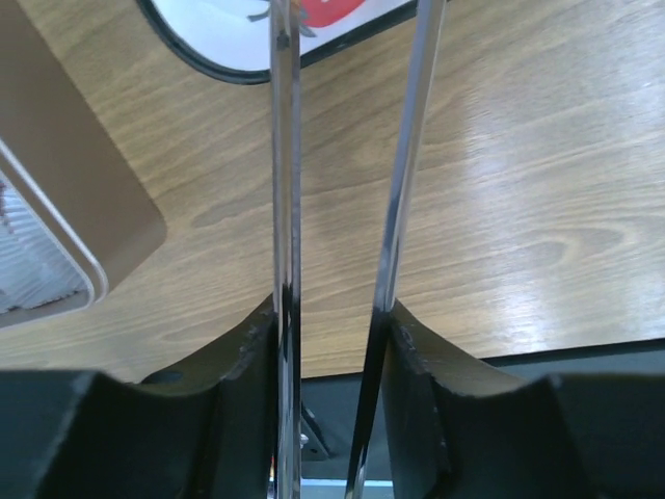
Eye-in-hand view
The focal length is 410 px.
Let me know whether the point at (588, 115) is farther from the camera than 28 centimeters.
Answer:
No.
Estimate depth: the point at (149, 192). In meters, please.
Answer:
Approx. 0.230 meters.
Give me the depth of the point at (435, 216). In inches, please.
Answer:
Approx. 7.8 inches.
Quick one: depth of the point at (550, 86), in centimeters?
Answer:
Approx. 15.6 centimeters.
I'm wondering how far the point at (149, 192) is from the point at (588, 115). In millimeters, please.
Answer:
Approx. 219 millimeters.
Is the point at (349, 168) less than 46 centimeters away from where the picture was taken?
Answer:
Yes.
